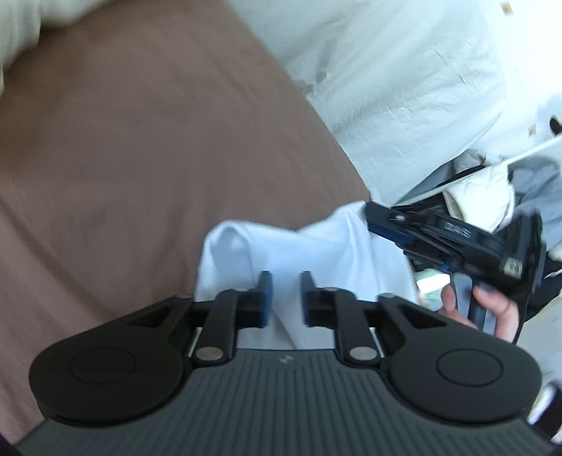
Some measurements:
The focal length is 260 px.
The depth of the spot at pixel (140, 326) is 7 centimeters.
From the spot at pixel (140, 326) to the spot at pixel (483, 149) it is 129 centimeters.
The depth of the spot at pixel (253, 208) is 20 centimeters.
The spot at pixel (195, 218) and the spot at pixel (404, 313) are 12 centimeters apart.
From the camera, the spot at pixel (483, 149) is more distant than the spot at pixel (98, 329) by 83 centimeters.
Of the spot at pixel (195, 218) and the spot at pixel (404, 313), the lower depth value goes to the spot at pixel (404, 313).
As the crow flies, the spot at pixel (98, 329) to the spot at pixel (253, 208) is 15 centimeters.
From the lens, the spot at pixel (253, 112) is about 25 centimeters away.
